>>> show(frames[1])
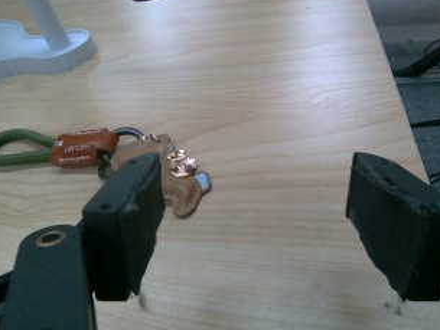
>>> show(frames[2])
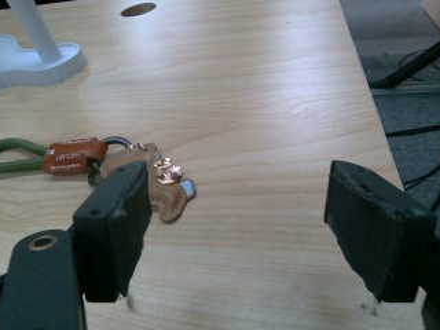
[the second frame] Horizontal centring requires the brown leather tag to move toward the right.
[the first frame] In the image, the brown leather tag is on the left.
